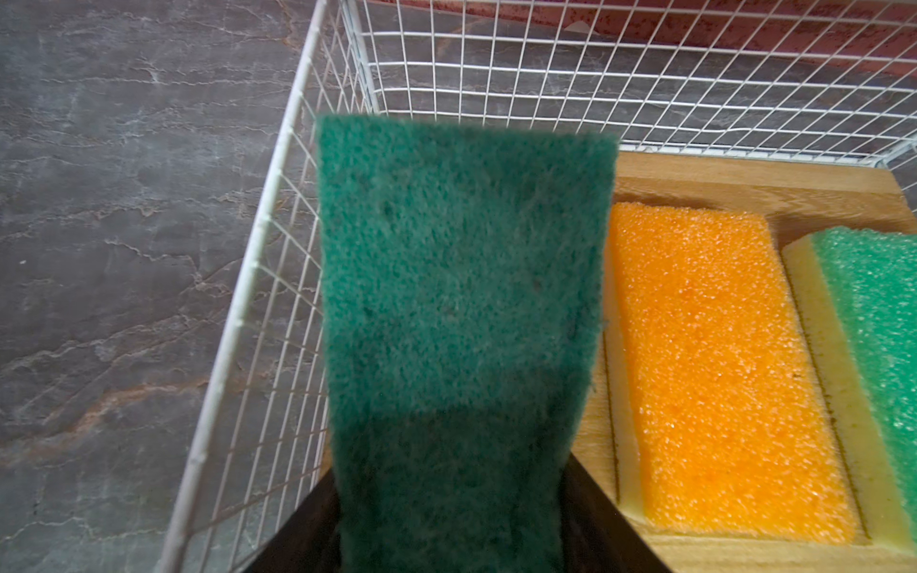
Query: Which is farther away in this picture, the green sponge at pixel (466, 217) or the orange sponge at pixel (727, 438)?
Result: the orange sponge
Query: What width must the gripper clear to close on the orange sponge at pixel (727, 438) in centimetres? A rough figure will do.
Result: 7 cm
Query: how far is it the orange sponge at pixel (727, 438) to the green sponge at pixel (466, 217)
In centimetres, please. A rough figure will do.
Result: 12 cm
